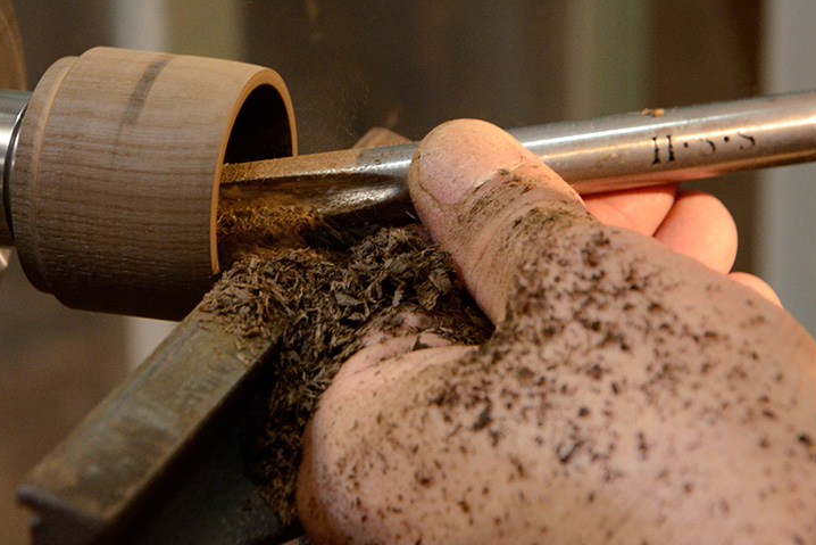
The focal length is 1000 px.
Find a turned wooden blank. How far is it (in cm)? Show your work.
Pixel: (135, 173)
Endpoints: (40, 287), (231, 62)
Size in the image = √((231 − 40)² + (287 − 62)²) = 295 px
True size ≈ 5.9 cm
Depth = focal length × true size / size in the image = 1000 × 5.9 / 295 = 20.0 cm
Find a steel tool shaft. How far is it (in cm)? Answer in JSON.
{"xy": [618, 149], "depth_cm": 21.9}
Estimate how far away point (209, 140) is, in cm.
19.7
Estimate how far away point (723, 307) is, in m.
0.15
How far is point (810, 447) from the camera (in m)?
0.14
